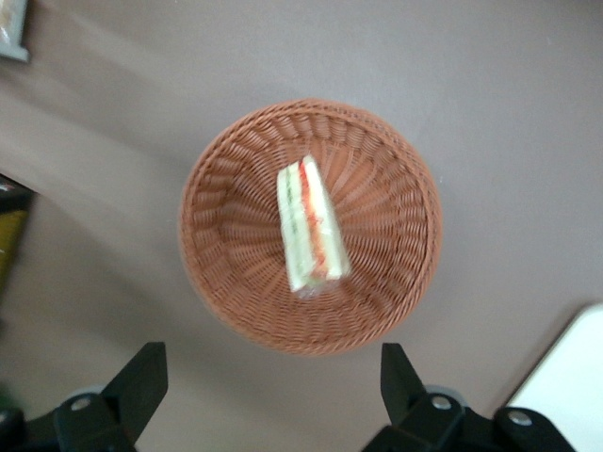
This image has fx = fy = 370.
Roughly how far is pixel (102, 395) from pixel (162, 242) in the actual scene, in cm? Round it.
39 centimetres
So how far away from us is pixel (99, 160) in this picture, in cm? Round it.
46 centimetres
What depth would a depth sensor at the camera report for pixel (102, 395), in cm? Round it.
11 centimetres
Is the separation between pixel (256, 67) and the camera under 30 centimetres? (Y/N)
N
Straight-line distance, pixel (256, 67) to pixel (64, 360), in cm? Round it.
50 centimetres
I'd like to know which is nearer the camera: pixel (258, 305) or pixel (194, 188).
pixel (194, 188)
